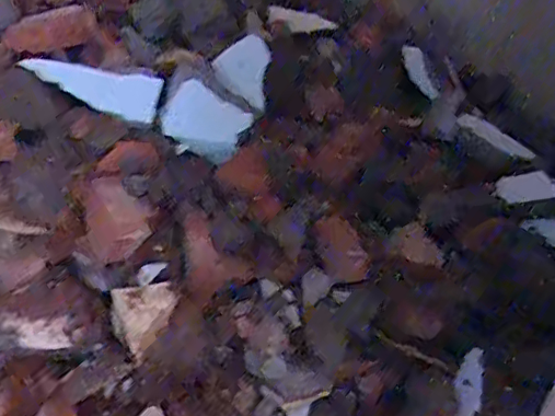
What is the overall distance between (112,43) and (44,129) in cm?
14.5

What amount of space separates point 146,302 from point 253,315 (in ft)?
0.42

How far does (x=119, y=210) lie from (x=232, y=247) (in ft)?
0.44

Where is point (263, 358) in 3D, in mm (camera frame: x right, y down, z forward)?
(-17, 176, 711)

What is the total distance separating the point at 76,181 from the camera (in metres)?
0.67

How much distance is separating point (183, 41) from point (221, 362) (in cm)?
39.1

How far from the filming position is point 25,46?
70.3cm

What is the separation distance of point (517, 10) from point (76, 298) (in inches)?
20.42

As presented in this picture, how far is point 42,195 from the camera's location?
654mm

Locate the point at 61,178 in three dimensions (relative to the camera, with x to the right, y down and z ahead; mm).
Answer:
(-236, -32, 665)

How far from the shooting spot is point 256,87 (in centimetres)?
74.4

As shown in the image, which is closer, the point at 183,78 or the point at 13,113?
the point at 13,113

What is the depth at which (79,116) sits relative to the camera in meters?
0.69

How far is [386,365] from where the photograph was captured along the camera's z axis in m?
0.69

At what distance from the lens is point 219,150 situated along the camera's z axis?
28.72 inches

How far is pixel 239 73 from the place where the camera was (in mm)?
737

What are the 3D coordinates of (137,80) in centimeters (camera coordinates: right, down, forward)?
(-16.6, -15.1, 72.2)

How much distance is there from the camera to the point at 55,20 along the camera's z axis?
0.73 meters

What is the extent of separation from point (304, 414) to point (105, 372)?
9.07 inches

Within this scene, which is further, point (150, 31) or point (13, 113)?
point (150, 31)
